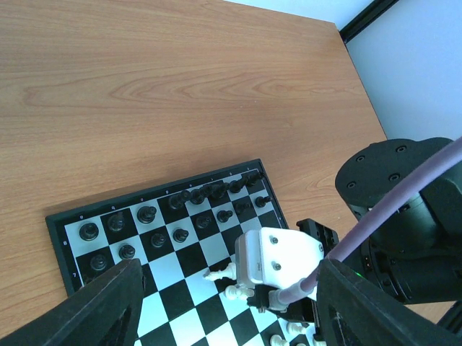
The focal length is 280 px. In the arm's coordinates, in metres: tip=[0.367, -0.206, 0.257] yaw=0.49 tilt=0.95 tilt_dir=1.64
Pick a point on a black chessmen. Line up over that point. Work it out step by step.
Black chessmen: pixel (89, 232)
Going straight down, the gripper lands at: (112, 287)
Error right in the image ≈ -0.033 m
Error up in the image ≈ 0.051 m
Image right, in the arm's axes = (cos(yaw), sin(yaw)) = (cos(0.49), sin(0.49)) = (0.882, 0.471)
Image up, in the arm's axes = (-sin(yaw), cos(yaw)) = (-0.471, 0.882)
Move = error right * image right + error up * image up = -0.033 * (0.882, 0.471) + 0.051 * (-0.471, 0.882) = (-0.053, 0.029) m
Target = tip + move = (0.367, -0.206) + (-0.053, 0.029) = (0.314, -0.177) m
Distance to move = sqrt((-0.053)^2 + 0.029^2) = 0.060 m
Lined up to begin with (within 0.02 m)? 0.060 >= 0.02, so no
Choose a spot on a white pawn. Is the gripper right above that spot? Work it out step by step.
White pawn: pixel (229, 272)
Going straight down, the gripper lands at: (112, 287)
Error right in the image ≈ 0.122 m
Error up in the image ≈ 0.019 m
Image right, in the arm's axes = (cos(yaw), sin(yaw)) = (cos(0.49), sin(0.49)) = (0.882, 0.471)
Image up, in the arm's axes = (-sin(yaw), cos(yaw)) = (-0.471, 0.882)
Move = error right * image right + error up * image up = 0.122 * (0.882, 0.471) + 0.019 * (-0.471, 0.882) = (0.099, 0.074) m
Target = tip + move = (0.367, -0.206) + (0.099, 0.074) = (0.466, -0.132) m
Distance to move = sqrt(0.099^2 + 0.074^2) = 0.124 m
Lined up (within 0.02 m)? 0.124 >= 0.02, so no
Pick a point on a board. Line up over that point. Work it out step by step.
Board: pixel (186, 311)
Going straight down, the gripper lands at: (112, 287)
Error right in the image ≈ 0.077 m
Error up in the image ≈ -0.023 m
Image right, in the arm's axes = (cos(yaw), sin(yaw)) = (cos(0.49), sin(0.49)) = (0.882, 0.471)
Image up, in the arm's axes = (-sin(yaw), cos(yaw)) = (-0.471, 0.882)
Move = error right * image right + error up * image up = 0.077 * (0.882, 0.471) + (-0.023) * (-0.471, 0.882) = (0.079, 0.016) m
Target = tip + move = (0.367, -0.206) + (0.079, 0.016) = (0.446, -0.190) m
Distance to move = sqrt(0.079^2 + 0.016^2) = 0.081 m
Lined up to begin with (within 0.02 m)? 0.081 >= 0.02, so no
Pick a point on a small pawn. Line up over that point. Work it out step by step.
Small pawn: pixel (294, 329)
Going straight down, the gripper lands at: (112, 287)
Error right in the image ≈ 0.223 m
Error up in the image ≈ -0.047 m
Image right, in the arm's axes = (cos(yaw), sin(yaw)) = (cos(0.49), sin(0.49)) = (0.882, 0.471)
Image up, in the arm's axes = (-sin(yaw), cos(yaw)) = (-0.471, 0.882)
Move = error right * image right + error up * image up = 0.223 * (0.882, 0.471) + (-0.047) * (-0.471, 0.882) = (0.219, 0.064) m
Target = tip + move = (0.367, -0.206) + (0.219, 0.064) = (0.586, -0.142) m
Distance to move = sqrt(0.219^2 + 0.064^2) = 0.228 m
Lined up to begin with (within 0.02 m)? 0.228 >= 0.02, so no
